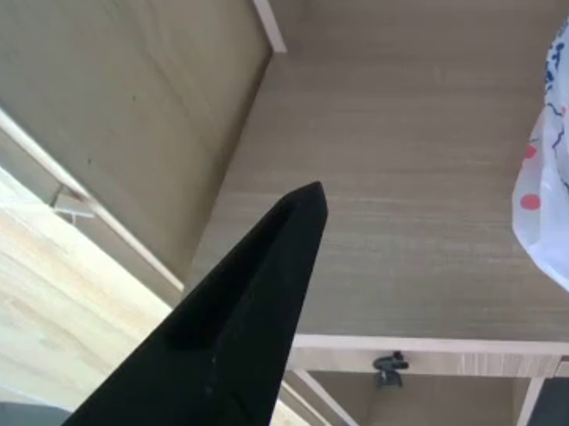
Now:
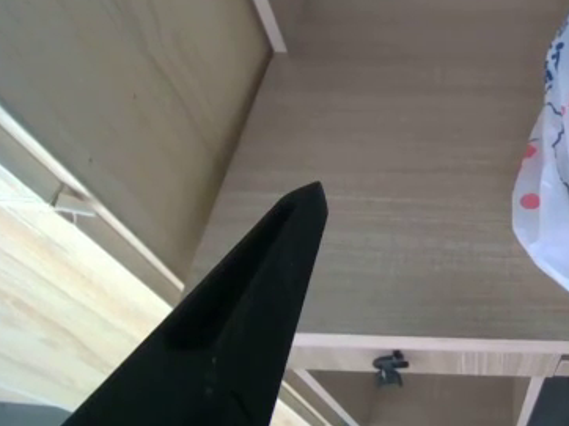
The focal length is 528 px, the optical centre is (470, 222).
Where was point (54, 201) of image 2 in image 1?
[53, 203]
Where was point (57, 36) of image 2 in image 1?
[56, 37]
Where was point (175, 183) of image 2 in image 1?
[174, 183]
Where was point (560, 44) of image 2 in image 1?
[560, 45]
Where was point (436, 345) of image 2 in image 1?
[436, 346]
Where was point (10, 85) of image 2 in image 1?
[8, 86]
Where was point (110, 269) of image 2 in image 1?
[110, 270]
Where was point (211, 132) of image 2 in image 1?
[211, 133]
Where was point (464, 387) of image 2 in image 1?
[464, 387]
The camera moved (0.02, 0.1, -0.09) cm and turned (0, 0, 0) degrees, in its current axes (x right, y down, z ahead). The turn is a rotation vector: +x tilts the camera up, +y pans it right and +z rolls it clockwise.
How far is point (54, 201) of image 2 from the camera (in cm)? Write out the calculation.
Match in image 1: (53, 203)
Lens distortion: small
Without the rotation = (53, 203) rotated by (0, 0, 0) degrees = (53, 203)
Shift in y = 203 - 201 = 2 px, too small to triangulate
Depth ≈ 33.5 cm
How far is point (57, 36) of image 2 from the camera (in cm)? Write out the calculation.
Match in image 1: (56, 37)
Lens distortion: small
Without the rotation = (56, 37) rotated by (0, 0, 0) degrees = (56, 37)
Shift in x = 56 - 57 = -1 px, too small to triangulate
Depth ≈ 31.5 cm
